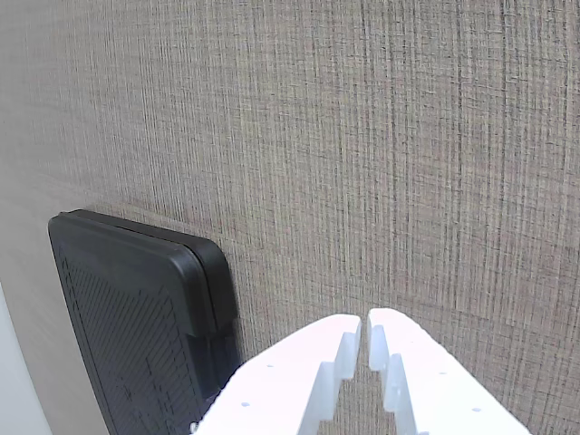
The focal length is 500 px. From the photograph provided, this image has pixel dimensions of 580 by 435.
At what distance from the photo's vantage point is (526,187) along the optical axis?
0.336 ft

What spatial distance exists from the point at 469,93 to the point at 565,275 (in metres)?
0.05

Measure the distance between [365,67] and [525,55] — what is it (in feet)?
0.13

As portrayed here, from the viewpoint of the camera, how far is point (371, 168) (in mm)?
126

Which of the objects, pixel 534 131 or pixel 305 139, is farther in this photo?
pixel 305 139

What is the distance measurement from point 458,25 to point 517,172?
35 mm

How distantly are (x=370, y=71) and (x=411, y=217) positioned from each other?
38 mm

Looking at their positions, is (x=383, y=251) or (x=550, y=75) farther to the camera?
(x=383, y=251)

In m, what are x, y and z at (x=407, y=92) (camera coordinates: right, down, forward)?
(0.019, -0.029, 0.113)

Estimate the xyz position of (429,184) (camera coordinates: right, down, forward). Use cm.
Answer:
(2.5, -0.7, 11.8)

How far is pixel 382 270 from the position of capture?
0.439ft

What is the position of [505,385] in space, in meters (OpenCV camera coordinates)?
(0.048, 0.046, 0.119)

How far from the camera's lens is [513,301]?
112 mm

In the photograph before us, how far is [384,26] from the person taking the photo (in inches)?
4.37

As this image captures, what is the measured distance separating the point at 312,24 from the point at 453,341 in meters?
0.09

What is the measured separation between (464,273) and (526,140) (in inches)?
1.48

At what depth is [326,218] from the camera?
0.459ft

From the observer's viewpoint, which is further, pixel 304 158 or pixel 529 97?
pixel 304 158

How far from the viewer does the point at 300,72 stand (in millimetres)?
130

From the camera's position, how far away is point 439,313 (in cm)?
12.6

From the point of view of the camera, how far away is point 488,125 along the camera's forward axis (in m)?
0.10
